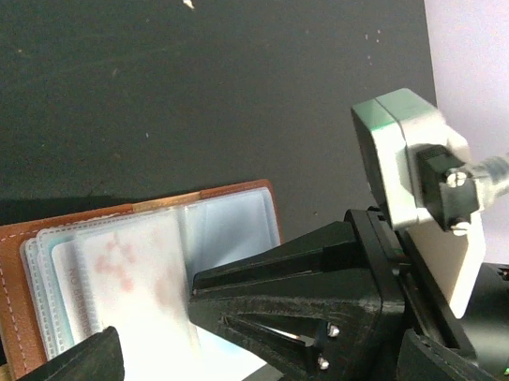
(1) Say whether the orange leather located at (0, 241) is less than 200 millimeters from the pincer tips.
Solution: Yes.
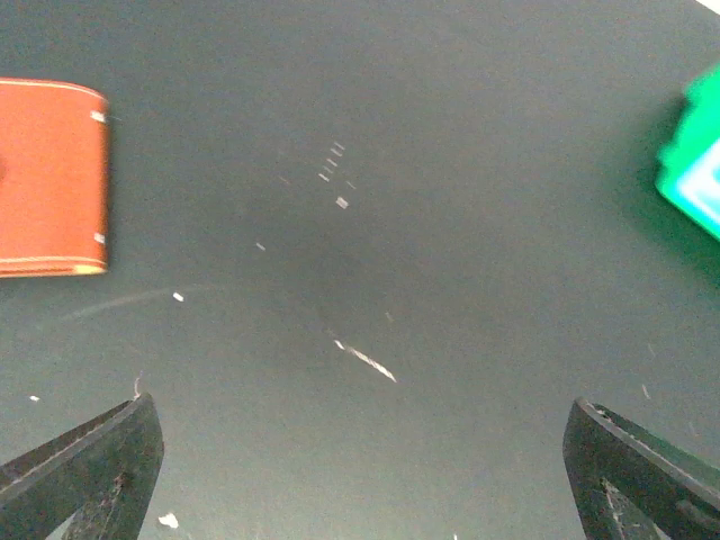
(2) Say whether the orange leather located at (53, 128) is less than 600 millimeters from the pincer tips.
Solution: Yes.
